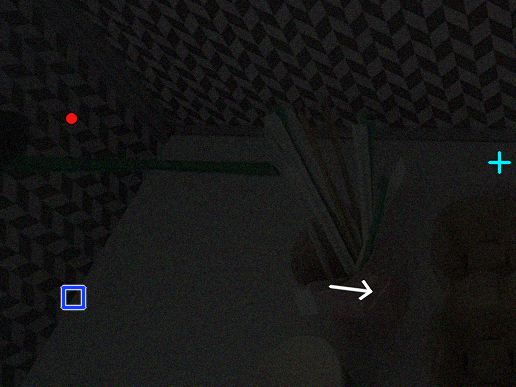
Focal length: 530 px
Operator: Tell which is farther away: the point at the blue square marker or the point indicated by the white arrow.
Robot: The point at the blue square marker is farther.
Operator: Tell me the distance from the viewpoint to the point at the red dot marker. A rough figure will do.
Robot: Its depth is about 89 cm.
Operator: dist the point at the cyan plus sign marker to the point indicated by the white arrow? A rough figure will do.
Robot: Close to 23 cm.
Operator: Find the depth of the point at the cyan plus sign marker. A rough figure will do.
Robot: Roughly 59 cm from the viewpoint.
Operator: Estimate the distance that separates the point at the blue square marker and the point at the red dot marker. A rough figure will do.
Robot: The distance is about 25 cm.
